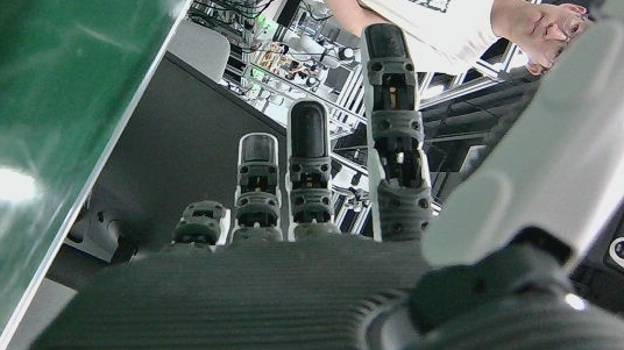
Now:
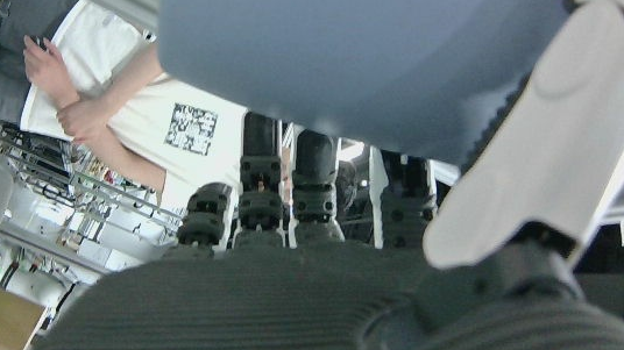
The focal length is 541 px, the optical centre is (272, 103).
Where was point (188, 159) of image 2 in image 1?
[424, 17]
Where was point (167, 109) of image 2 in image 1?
out of view
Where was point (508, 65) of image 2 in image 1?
out of view
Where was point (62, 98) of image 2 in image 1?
out of view
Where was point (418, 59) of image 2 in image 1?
out of view
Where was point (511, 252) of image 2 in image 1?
on the gripper
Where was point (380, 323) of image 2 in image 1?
on the gripper
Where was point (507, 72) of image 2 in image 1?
out of view
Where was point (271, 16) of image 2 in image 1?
out of view
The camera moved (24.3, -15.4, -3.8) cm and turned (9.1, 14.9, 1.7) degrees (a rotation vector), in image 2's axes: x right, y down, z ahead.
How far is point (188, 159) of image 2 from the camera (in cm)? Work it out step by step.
In image 1: (424, 17)
Lens distortion: small
Corrected for the turn = (424, 17) rotated by (-9.1, -14.9, -1.7) degrees = (277, 103)
Shift in x = 277 - 188 = 89 px
Pixels from centre = 277 - 272 = 5 px
Depth = (focal length · move right - pixels from centre · move ahead) / shift = (541 · 24.3 - 5 · (-3.8)) / 89 = (13146.3 - (-19)) / 89 = 13165.3 / 89 = 147.9 cm
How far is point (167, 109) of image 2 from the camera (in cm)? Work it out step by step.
In image 1: out of view, so can't triangulate
Estimated depth ≈ 142.5 cm
